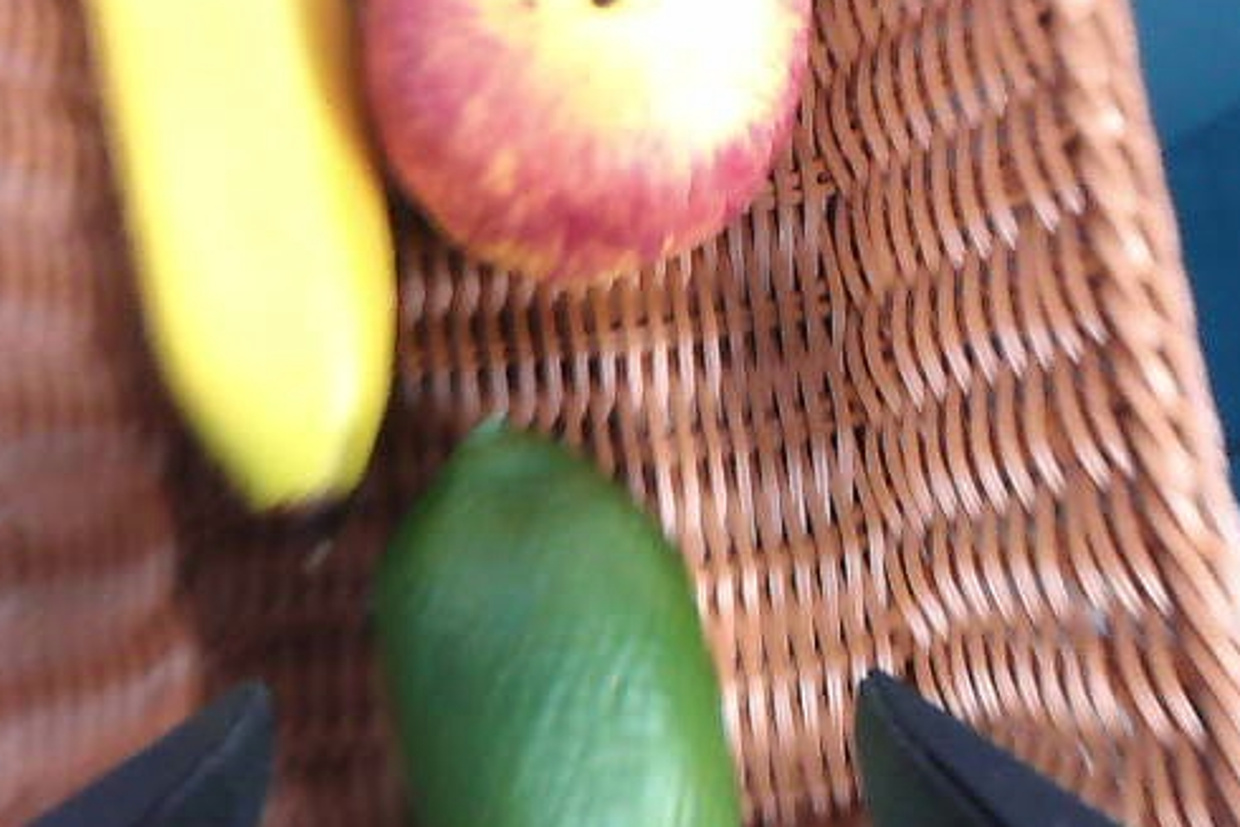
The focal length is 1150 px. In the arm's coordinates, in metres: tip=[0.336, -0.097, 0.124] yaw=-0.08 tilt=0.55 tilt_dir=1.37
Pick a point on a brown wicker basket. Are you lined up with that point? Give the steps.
Brown wicker basket: at (907, 408)
Spot straight below the gripper: (556, 695)
Offset right in the picture ≈ 0.069 m
Offset up in the picture ≈ 0.052 m
Picture right, in the arm's axes = (cos(yaw), sin(yaw)) = (cos(-0.08), sin(-0.08)) = (0.997, -0.080)
Picture up, in the arm's axes = (-sin(yaw), cos(yaw)) = (0.080, 0.997)
Move = offset right · picture right + offset up · picture up = 0.069 · (0.997, -0.080) + 0.052 · (0.080, 0.997) = (0.073, 0.046) m
Goal = tip + move = (0.336, -0.097) + (0.073, 0.046) = (0.409, -0.051) m
Distance to move = √(0.073² + 0.046²) = 0.086 m
Lined up (within 0.02 m)? 0.086 ≥ 0.02, so no
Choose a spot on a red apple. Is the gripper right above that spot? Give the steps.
Red apple: at (585, 16)
Spot straight below the gripper: (556, 695)
Offset right in the picture ≈ 0.004 m
Offset up in the picture ≈ 0.094 m
Picture right, in the arm's axes = (cos(yaw), sin(yaw)) = (cos(-0.08), sin(-0.08)) = (0.997, -0.080)
Picture up, in the arm's axes = (-sin(yaw), cos(yaw)) = (0.080, 0.997)
Move = offset right · picture right + offset up · picture up = 0.004 · (0.997, -0.080) + 0.094 · (0.080, 0.997) = (0.012, 0.093) m
Goal = tip + move = (0.336, -0.097) + (0.012, 0.093) = (0.348, -0.004) m
Distance to move = √(0.012² + 0.093²) = 0.094 m
Lined up (within 0.02 m)? 0.094 ≥ 0.02, so no
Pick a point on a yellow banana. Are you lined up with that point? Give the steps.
Yellow banana: at (221, 16)
Spot straight below the gripper: (556, 695)
Offset right in the picture ≈ -0.051 m
Offset up in the picture ≈ 0.104 m
Picture right, in the arm's axes = (cos(yaw), sin(yaw)) = (cos(-0.08), sin(-0.08)) = (0.997, -0.080)
Picture up, in the arm's axes = (-sin(yaw), cos(yaw)) = (0.080, 0.997)
Move = offset right · picture right + offset up · picture up = -0.051 · (0.997, -0.080) + 0.104 · (0.080, 0.997) = (-0.043, 0.108) m
Goal = tip + move = (0.336, -0.097) + (-0.043, 0.108) = (0.293, 0.011) m
Distance to move = √((-0.043)² + 0.108²) = 0.116 m
Lined up (within 0.02 m)? 0.116 ≥ 0.02, so no
